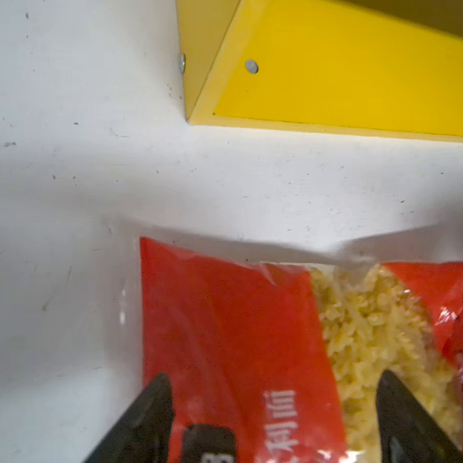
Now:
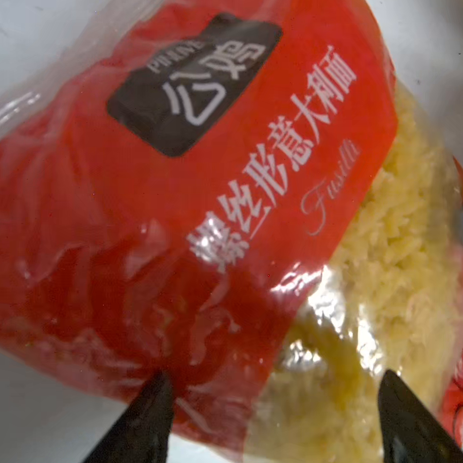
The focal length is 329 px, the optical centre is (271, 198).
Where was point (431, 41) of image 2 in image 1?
[366, 207]
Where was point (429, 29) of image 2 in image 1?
[362, 197]
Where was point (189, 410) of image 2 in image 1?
out of view
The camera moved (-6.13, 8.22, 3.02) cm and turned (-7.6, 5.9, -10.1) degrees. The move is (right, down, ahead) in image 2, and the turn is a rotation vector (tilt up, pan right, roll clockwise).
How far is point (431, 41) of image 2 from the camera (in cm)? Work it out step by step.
In image 1: (366, 207)
Lens distortion: small, but non-square pixels can throw off triangulation
Estimated depth ≈ 22.1 cm
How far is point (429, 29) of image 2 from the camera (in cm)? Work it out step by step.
In image 1: (362, 197)
Lens distortion: small, but non-square pixels can throw off triangulation
Estimated depth ≈ 22.0 cm
